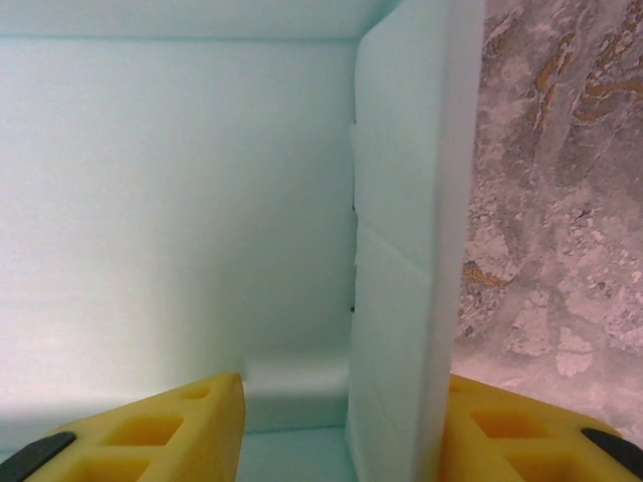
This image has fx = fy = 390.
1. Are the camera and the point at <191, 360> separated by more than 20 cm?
No
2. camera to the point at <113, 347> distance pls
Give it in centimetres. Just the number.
9.9
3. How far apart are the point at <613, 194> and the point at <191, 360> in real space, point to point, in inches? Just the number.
4.6
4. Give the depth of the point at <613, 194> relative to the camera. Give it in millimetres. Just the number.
100
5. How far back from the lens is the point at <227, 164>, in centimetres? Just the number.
8.9
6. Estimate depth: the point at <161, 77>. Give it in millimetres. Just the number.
81
